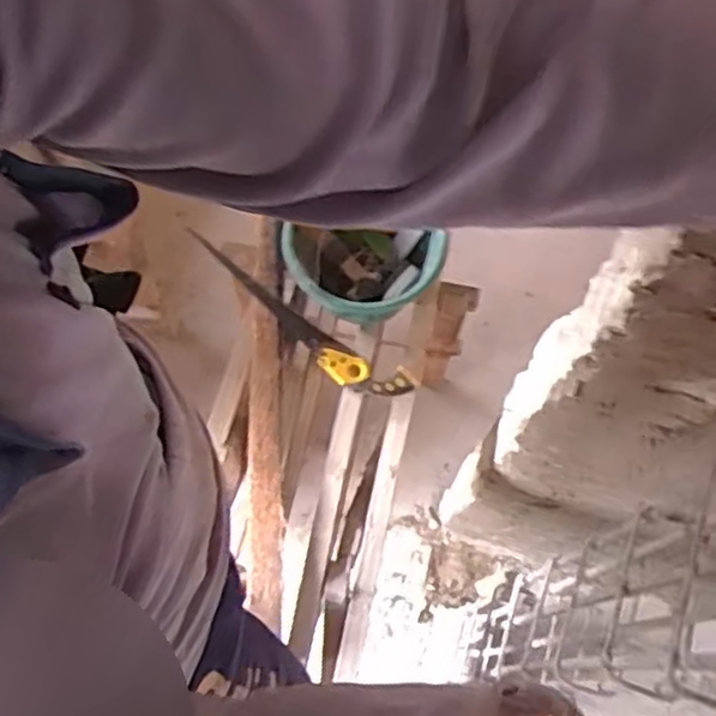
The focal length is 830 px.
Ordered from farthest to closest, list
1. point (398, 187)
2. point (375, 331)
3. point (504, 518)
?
point (504, 518), point (375, 331), point (398, 187)

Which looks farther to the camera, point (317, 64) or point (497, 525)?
point (497, 525)

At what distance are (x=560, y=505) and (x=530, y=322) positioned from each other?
2.799ft

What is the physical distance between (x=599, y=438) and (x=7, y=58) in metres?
1.060

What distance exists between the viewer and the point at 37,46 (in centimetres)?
22.3

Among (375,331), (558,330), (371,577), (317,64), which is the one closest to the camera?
(317,64)

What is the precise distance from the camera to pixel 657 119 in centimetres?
27.6

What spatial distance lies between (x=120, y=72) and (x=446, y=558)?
201.7 cm

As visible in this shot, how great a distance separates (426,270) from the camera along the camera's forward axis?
135.6 cm

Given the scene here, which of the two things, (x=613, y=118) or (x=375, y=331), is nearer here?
(x=613, y=118)

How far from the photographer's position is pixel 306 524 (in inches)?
88.02

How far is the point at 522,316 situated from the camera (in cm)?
231.4

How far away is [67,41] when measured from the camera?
224 mm

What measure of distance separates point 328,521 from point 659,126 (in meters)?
1.168

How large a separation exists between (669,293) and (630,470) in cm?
52.9

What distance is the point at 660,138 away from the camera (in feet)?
0.913

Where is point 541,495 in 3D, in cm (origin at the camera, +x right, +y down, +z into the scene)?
(33.7, 25.3, 151.4)

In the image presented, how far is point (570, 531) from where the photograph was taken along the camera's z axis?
164.1cm

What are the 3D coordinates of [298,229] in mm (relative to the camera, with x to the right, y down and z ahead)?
(-102, -218, 1405)

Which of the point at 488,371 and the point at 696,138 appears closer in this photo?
the point at 696,138

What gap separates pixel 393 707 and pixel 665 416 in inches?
33.04

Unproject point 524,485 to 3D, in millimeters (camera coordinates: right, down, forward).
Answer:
(300, 229, 1482)

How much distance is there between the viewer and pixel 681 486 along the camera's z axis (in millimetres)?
1219
